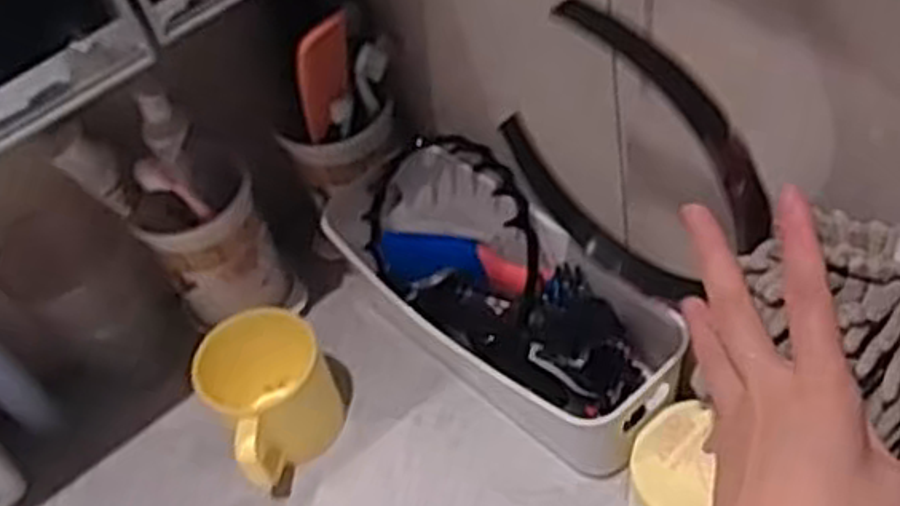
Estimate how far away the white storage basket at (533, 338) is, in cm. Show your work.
Endpoints: (322, 199), (626, 468)
Actual size ≈ 27.1 cm
Size in pixels = √((626 − 322)² + (468 − 199)²) = 406 px
Focal length ≈ 1060 px
Depth = focal length × actual size ÷ size in pixels = 1060 × 27.1 ÷ 406 = 70.8 cm
